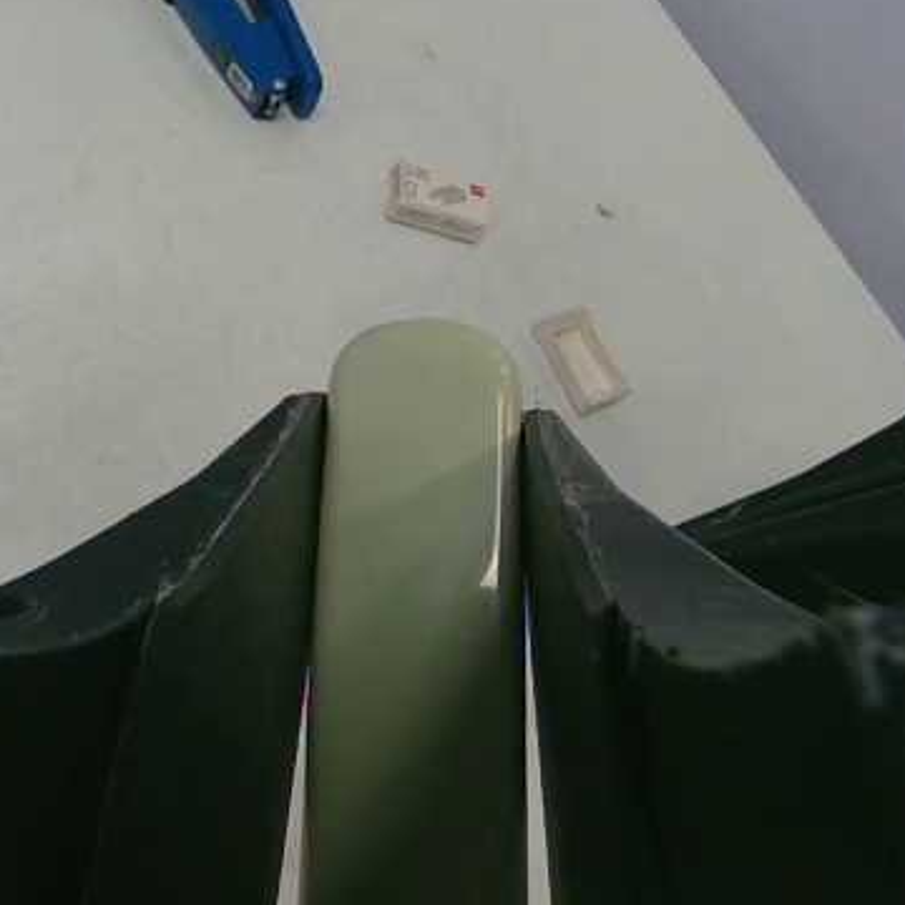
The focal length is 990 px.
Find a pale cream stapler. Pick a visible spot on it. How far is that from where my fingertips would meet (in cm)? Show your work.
Where the fingertips would meet: at (421, 429), depth ≈ 14.9 cm
Pale cream stapler: at (421, 556), depth ≈ 12.9 cm
Ahead = object depth - fingertip depth = 12.9 - 14.9 = -2.0 cm
Right of the fingertips ≈ 0.1 cm
Down from the fingertips ≈ 1.4 cm
Distance = √(ahead² + right² + down²) = √((-2.0)² + 0.1² + 1.4²) = 2.4 cm
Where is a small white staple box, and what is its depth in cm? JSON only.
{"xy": [441, 194], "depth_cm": 52.0}
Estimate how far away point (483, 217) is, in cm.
52.4
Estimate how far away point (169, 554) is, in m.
0.088
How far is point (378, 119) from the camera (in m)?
0.548
